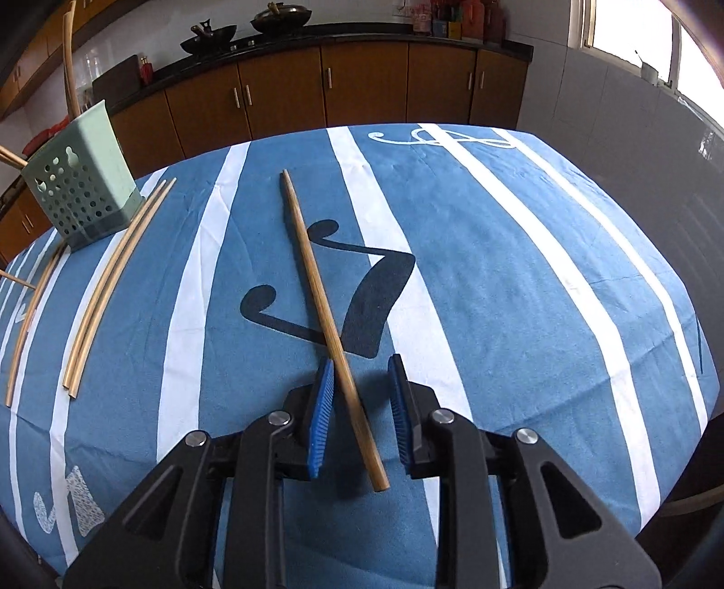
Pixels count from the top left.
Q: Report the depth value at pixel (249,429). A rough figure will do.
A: roughly 3 in
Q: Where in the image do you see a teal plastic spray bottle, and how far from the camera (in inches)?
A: This image doesn't seem to have a teal plastic spray bottle in it.
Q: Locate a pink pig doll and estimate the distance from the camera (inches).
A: This photo doesn't show any pink pig doll.
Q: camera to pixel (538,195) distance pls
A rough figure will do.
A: roughly 9 in
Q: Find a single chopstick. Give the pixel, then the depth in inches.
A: (316,289), 6 in
